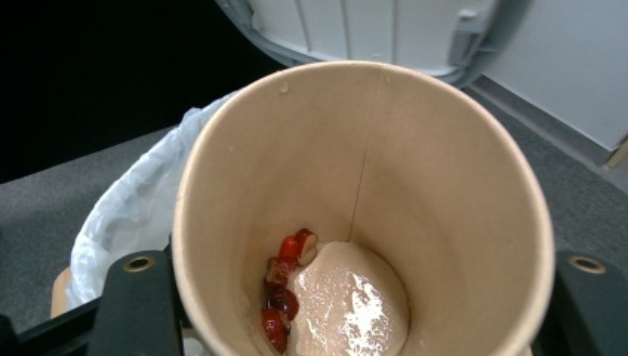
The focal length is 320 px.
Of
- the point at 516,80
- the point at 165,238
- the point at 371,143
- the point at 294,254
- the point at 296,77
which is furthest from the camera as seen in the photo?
the point at 516,80

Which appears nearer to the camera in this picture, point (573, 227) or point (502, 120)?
point (573, 227)

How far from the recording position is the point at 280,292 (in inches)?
5.50

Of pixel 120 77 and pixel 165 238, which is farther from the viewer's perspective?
pixel 120 77

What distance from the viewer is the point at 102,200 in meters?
0.19

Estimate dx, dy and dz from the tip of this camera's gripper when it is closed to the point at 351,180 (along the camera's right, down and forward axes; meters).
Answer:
(0.008, -0.006, 0.030)

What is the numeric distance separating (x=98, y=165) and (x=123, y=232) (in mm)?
1486

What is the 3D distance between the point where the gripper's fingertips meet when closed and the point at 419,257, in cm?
5.0

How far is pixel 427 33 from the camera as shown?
7.13 inches

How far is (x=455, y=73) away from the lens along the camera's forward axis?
0.620ft

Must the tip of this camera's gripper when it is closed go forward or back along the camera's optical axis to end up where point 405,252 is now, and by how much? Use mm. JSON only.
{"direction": "forward", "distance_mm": 37}

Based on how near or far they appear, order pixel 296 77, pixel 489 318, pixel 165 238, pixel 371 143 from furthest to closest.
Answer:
pixel 165 238 → pixel 371 143 → pixel 296 77 → pixel 489 318

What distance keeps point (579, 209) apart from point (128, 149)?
1858 millimetres

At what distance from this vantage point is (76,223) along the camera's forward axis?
1226 millimetres

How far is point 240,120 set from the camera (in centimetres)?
8.6

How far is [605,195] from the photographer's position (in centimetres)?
117.4

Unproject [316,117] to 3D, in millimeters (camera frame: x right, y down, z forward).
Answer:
(1, -20, 107)

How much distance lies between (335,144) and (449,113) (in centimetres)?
4.5

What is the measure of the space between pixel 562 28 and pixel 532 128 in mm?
414

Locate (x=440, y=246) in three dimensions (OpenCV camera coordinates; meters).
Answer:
(0.044, 0.024, 0.110)

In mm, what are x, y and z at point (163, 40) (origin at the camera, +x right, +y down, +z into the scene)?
(-509, -466, 1089)

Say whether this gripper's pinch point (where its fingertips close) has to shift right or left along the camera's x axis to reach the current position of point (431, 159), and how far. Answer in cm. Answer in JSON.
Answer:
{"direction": "right", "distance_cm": 2.8}

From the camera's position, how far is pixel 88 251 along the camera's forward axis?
16.8 centimetres

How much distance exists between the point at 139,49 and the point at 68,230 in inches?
28.60

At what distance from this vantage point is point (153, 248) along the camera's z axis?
226mm

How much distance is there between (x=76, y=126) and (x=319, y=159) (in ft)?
4.50

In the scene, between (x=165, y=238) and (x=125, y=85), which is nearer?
(x=165, y=238)
